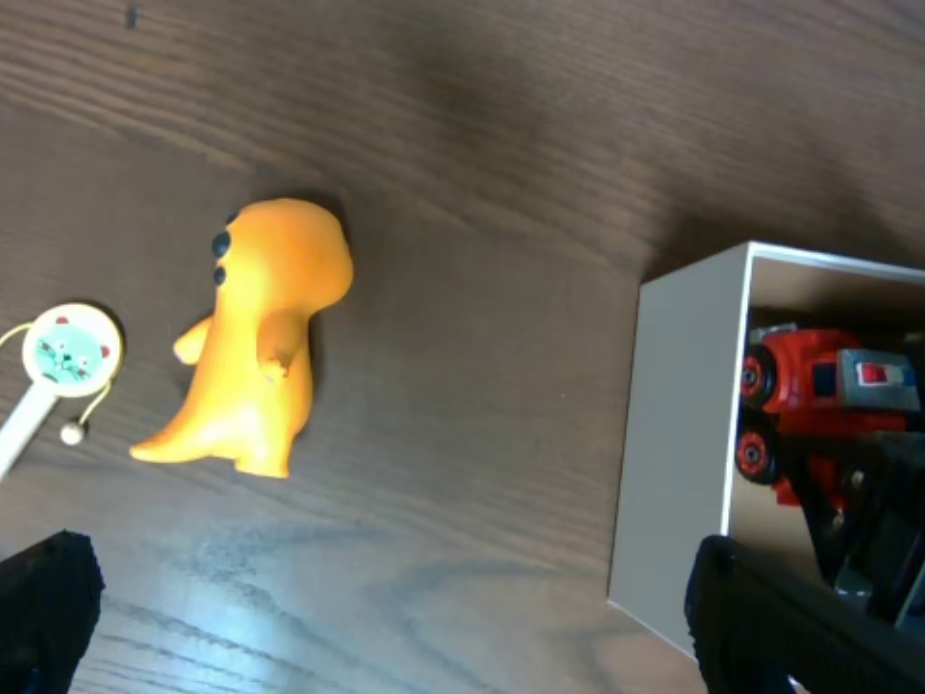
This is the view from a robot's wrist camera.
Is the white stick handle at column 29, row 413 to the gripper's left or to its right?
left
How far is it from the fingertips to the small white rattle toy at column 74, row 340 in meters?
0.295 m
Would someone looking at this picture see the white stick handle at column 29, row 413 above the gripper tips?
yes
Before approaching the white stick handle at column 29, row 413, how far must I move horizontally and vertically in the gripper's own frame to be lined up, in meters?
left by 0.187 m and down by 0.103 m
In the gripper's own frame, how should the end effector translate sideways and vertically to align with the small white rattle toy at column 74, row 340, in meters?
left by 0.167 m and down by 0.072 m
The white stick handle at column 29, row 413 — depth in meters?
0.328 m
